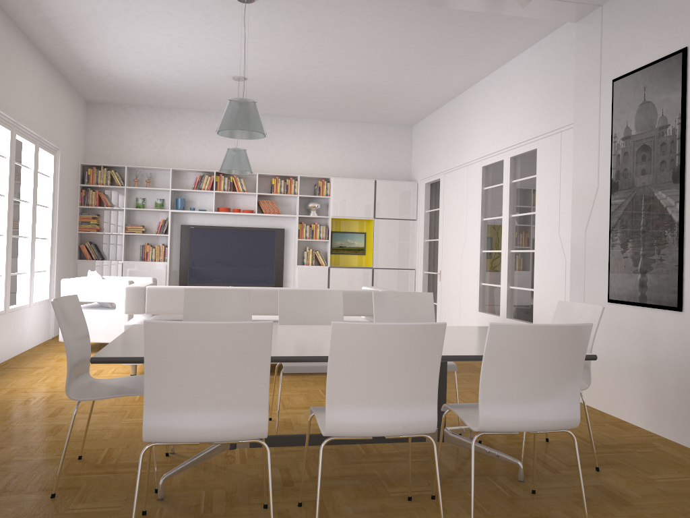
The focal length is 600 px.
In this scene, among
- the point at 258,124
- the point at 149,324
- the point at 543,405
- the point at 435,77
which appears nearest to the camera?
the point at 149,324

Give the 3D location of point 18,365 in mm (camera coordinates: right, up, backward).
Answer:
(-3274, -1190, -5991)

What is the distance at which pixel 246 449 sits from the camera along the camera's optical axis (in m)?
3.61

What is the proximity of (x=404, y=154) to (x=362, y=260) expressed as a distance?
79.5 inches

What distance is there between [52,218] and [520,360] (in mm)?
6983

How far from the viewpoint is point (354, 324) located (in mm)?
2322

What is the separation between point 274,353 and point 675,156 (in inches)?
122

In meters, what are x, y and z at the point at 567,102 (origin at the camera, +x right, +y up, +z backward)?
(2.13, 1.38, -5.72)

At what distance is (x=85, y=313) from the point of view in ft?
22.2

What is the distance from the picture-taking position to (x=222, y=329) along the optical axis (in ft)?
7.26

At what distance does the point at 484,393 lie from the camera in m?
2.53

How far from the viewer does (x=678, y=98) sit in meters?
4.06

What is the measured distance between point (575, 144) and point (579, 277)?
1.17 metres

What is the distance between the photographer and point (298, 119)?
10.1m

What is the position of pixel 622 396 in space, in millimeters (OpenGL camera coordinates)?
(2116, -1147, -4560)

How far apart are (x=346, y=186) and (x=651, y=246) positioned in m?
6.07

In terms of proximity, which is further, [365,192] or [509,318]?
[365,192]

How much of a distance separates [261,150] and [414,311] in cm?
617

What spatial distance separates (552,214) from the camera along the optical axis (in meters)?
5.93

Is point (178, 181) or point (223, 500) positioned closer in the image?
point (223, 500)

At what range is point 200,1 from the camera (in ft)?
18.1

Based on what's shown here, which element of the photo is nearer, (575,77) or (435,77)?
(575,77)

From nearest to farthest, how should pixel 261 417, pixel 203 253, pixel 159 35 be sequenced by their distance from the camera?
pixel 261 417
pixel 159 35
pixel 203 253
